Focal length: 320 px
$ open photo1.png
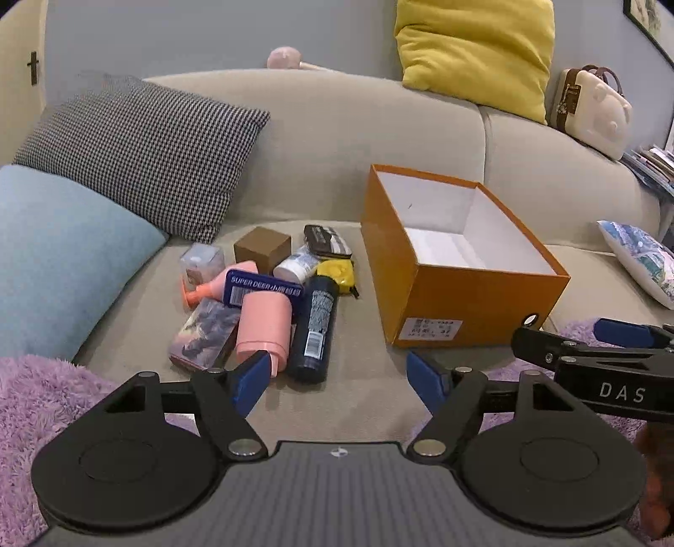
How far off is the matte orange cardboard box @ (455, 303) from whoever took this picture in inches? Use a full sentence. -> The matte orange cardboard box @ (455, 303) lies at roughly 11.9 inches from the camera.
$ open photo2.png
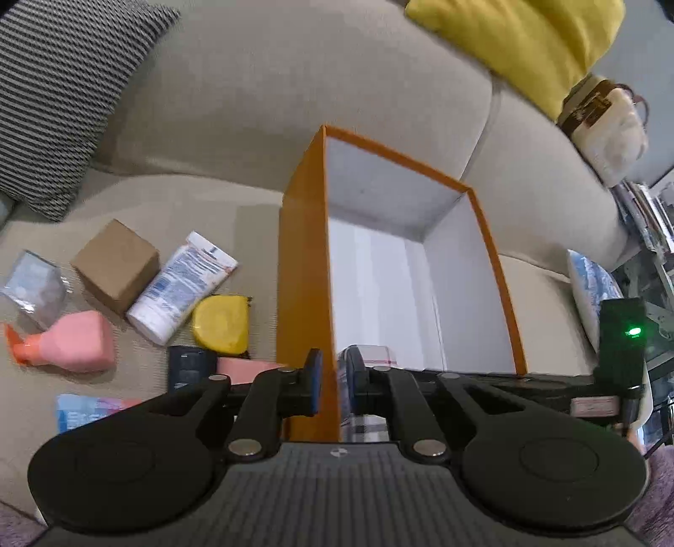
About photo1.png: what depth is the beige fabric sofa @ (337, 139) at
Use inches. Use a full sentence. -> The scene depth at the beige fabric sofa @ (337, 139) is 20.9 inches.
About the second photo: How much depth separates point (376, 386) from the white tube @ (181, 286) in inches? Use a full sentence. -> The white tube @ (181, 286) is more remote from the camera than point (376, 386) by 5.3 inches.
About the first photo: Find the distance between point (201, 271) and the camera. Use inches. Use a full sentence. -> From where the picture was taken, point (201, 271) is about 13.9 inches away.
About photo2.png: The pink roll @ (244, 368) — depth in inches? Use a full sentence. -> The distance from the camera to the pink roll @ (244, 368) is 8.2 inches.
